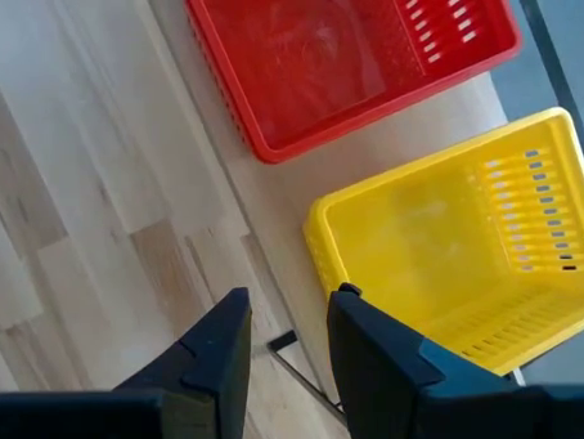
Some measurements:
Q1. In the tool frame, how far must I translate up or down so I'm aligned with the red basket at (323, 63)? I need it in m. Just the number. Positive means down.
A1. -0.063

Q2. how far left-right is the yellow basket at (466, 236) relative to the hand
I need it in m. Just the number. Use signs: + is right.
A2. 0.127

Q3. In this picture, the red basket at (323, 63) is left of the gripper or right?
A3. right

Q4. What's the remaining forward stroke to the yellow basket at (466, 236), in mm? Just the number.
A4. 153

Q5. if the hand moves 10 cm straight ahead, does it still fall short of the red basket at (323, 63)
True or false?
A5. true

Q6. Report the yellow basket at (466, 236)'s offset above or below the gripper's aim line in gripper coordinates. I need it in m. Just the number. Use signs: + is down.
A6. 0.040

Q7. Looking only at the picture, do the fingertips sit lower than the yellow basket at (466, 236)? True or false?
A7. true

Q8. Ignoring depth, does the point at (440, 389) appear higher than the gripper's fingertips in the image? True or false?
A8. false

